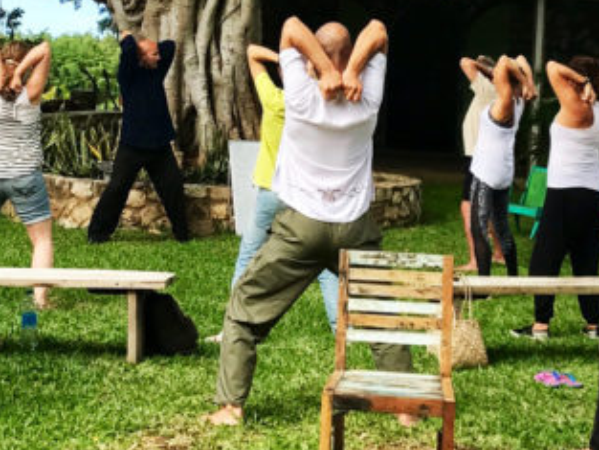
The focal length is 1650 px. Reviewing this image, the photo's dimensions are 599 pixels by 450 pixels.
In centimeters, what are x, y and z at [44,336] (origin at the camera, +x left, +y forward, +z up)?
(134, 872, -59)

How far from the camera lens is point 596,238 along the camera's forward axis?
9.25 metres

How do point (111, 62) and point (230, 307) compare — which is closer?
point (230, 307)

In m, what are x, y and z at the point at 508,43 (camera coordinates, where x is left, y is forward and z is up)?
(-2.85, 22.64, 2.48)

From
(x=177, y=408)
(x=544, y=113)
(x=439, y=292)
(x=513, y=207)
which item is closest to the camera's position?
(x=439, y=292)

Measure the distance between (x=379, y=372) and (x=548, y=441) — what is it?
100cm

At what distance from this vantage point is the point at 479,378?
26.1 ft

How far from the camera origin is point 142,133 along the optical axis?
12.5m

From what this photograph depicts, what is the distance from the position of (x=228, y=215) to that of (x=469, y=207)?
3678mm

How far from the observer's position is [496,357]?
28.2 ft

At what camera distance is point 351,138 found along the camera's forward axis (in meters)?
6.47

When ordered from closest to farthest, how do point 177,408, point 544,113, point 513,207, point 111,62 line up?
point 177,408 < point 513,207 < point 544,113 < point 111,62

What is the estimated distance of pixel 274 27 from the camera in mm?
22398

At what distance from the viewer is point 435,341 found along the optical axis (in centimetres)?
587

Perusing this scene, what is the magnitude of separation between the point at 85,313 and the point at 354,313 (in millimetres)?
3850

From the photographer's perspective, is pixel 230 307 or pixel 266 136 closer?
pixel 230 307

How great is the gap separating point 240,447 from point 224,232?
7979mm

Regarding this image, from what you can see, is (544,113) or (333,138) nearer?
(333,138)

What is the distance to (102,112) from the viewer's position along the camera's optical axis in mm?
19863

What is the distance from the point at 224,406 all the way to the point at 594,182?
310 cm

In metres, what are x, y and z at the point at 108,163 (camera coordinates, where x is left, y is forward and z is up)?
(1.81, 15.66, 0.58)

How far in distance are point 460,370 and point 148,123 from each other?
16.3 feet

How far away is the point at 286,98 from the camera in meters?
6.40
